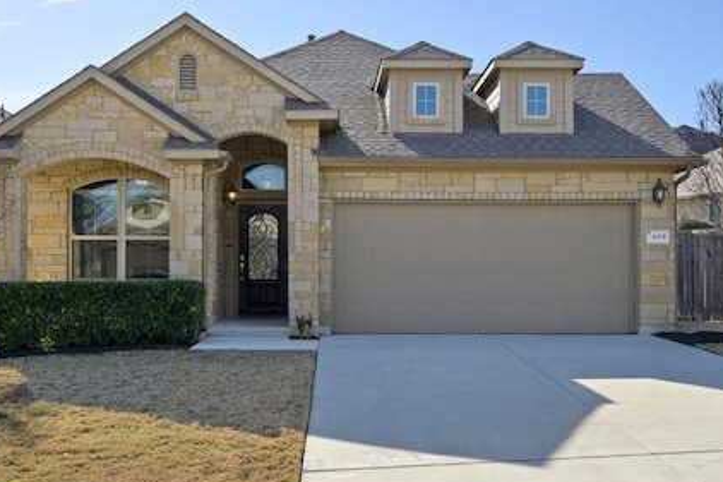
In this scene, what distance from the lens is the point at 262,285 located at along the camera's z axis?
48.5ft

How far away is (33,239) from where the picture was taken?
12.7m

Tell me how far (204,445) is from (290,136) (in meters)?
7.46

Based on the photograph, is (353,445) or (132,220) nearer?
(353,445)

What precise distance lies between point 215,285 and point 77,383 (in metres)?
4.77

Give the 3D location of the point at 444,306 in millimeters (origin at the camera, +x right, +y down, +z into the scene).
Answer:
(1484, 1173, 12730)

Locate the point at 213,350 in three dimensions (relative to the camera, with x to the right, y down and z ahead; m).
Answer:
(-2.21, 1.63, 10.40)

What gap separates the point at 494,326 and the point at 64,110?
8261mm

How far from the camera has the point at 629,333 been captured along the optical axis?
42.1 ft

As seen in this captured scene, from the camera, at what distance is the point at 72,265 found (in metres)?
12.7

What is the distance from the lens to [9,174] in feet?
37.4

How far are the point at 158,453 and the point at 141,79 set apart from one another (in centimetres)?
850

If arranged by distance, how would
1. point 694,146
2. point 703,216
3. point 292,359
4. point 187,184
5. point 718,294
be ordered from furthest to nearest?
point 703,216 → point 694,146 → point 718,294 → point 187,184 → point 292,359

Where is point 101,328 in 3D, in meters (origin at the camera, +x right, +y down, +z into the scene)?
(-3.94, 1.33, 10.57)

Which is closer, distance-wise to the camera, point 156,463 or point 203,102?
point 156,463

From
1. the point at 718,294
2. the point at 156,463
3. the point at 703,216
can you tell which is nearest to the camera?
the point at 156,463

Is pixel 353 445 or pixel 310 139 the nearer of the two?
pixel 353 445

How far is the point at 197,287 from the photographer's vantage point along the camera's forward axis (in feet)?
36.4

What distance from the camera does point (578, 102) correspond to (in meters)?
15.0

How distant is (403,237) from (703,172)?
18.1 feet

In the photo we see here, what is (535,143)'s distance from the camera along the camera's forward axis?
13209mm

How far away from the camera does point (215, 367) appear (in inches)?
356

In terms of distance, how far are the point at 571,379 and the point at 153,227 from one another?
7763 millimetres
